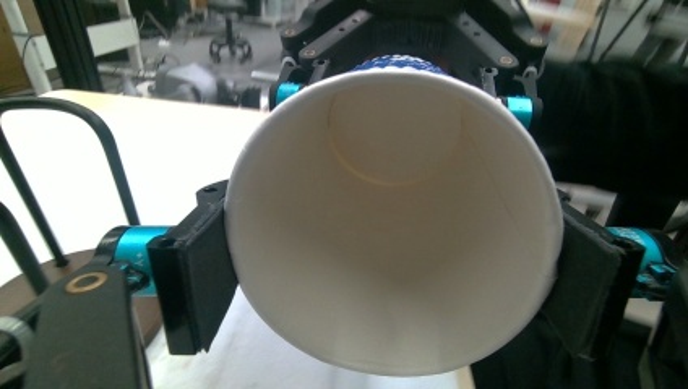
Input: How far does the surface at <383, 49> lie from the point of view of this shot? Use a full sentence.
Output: The range from the camera to the surface at <383, 49> is 186 millimetres.
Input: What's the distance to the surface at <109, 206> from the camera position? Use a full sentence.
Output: The picture puts the surface at <109, 206> at a depth of 315 millimetres.
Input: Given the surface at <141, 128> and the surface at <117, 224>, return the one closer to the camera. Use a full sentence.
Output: From the camera's viewpoint, the closer of the surface at <141, 128> and the surface at <117, 224> is the surface at <117, 224>.
